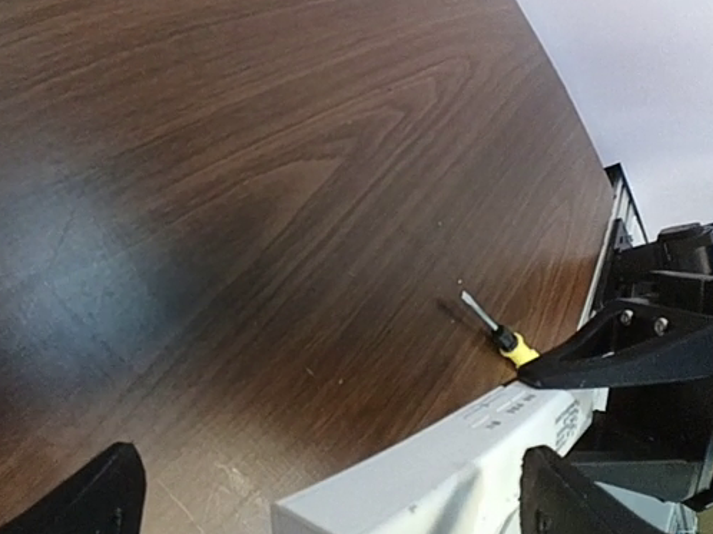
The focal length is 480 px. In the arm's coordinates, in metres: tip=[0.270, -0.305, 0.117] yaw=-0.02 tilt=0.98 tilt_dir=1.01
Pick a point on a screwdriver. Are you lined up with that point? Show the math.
Screwdriver: pixel (508, 341)
Going straight down, the gripper lands at: (330, 477)
Offset right in the image: about 0.238 m
Offset up in the image: about 0.057 m
Image right, in the arm's axes = (cos(yaw), sin(yaw)) = (cos(-0.02), sin(-0.02)) = (1.000, -0.020)
Image up, in the arm's axes = (-sin(yaw), cos(yaw)) = (0.020, 1.000)
Move = offset right * image right + offset up * image up = 0.238 * (1.000, -0.020) + 0.057 * (0.020, 1.000) = (0.239, 0.052) m
New position = tip + move = (0.270, -0.305) + (0.239, 0.052) = (0.509, -0.253) m
Distance to move = sqrt(0.239^2 + 0.052^2) = 0.245 m
Lined up (within 0.02 m)? 0.245 >= 0.02, so no
